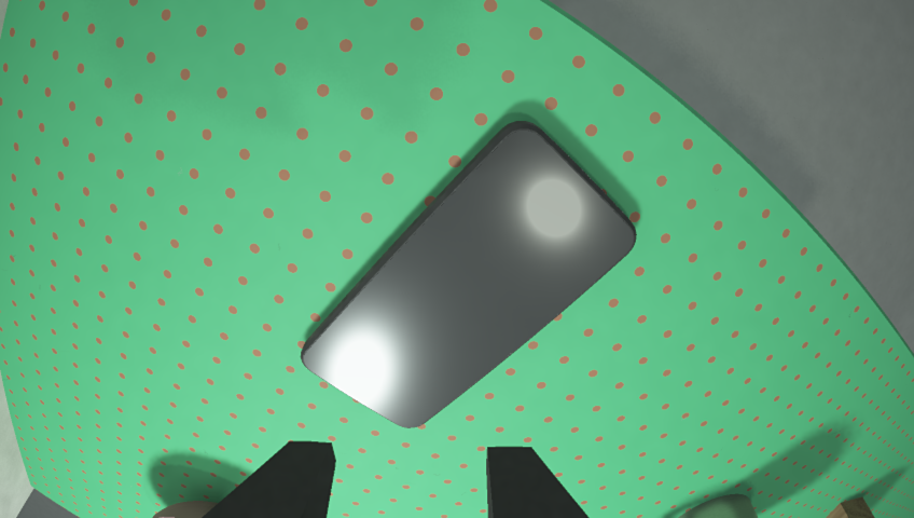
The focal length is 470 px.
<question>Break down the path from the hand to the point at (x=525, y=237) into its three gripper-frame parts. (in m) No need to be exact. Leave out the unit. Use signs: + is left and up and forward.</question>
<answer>-0.03, 0.01, 0.10</answer>
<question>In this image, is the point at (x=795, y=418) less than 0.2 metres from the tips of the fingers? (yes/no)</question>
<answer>no</answer>
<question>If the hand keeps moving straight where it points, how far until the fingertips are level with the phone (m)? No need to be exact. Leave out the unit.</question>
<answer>0.10</answer>
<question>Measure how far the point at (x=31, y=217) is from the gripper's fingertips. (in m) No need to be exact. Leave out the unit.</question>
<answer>0.23</answer>
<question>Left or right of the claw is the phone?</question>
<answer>right</answer>
